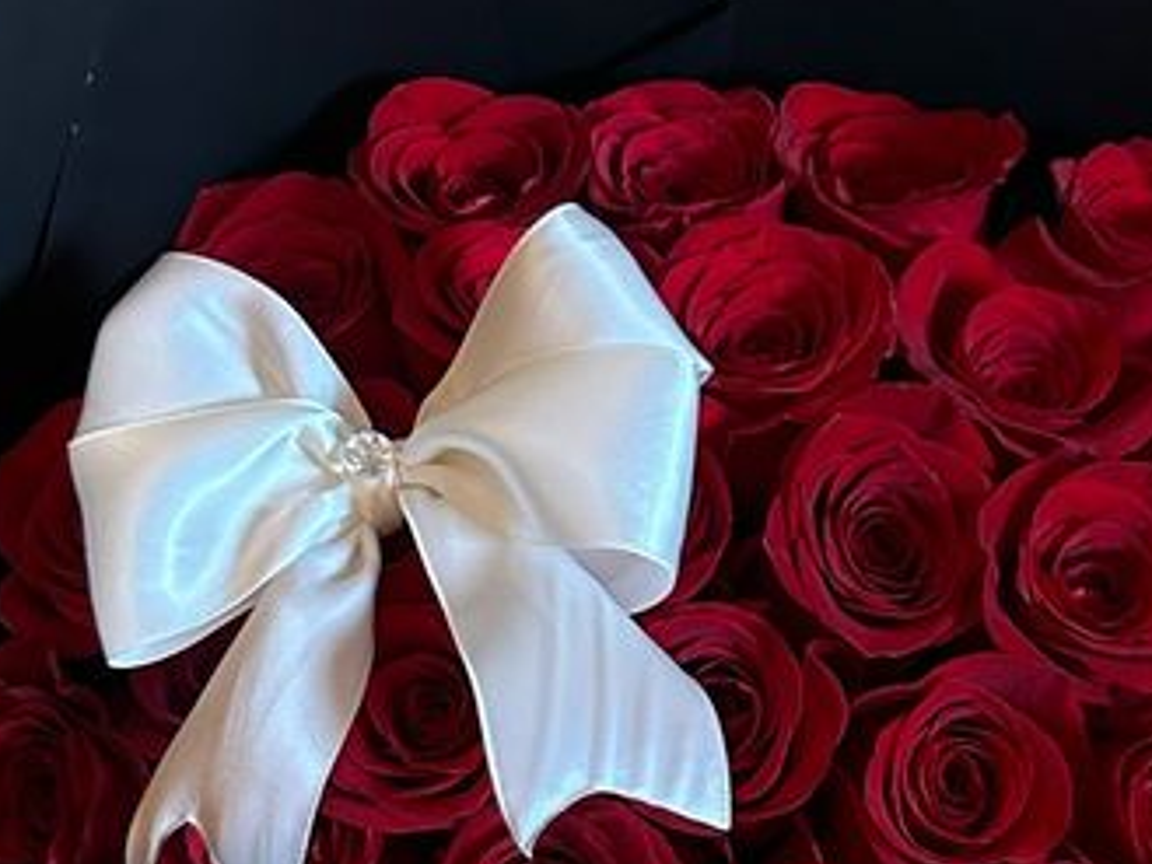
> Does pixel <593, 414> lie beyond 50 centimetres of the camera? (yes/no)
Yes
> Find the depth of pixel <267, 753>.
80 centimetres
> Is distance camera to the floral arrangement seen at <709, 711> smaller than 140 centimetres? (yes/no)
Yes
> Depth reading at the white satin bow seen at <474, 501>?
82 centimetres
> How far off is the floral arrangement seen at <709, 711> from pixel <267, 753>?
9 centimetres
